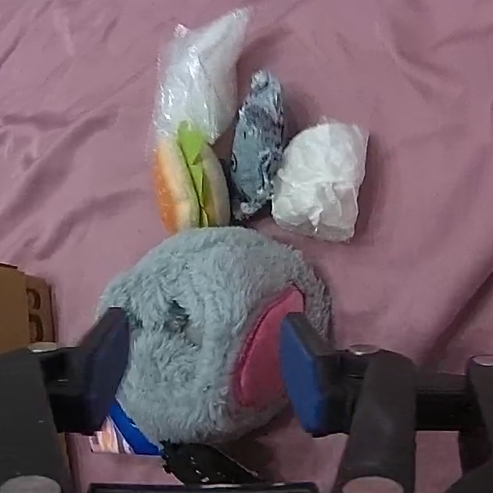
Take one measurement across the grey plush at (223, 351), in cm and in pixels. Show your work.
True size ≈ 8.0 cm
Opposite edges: (199, 229), (241, 435)
Apparent size = √((241 - 199)² + (435 - 229)²) = 210 px
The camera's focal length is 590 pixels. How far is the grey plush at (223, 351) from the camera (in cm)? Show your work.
Depth = focal length × true size / apparent size = 590 × 8.0 / 210 = 22.5 cm
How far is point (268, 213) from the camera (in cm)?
26.9
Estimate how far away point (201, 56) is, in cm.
27.6
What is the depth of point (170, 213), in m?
0.27
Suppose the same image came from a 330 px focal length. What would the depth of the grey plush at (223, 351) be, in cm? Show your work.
Depth = focal length × true size / apparent size = 330 × 8.0 / 210 = 12.6 cm
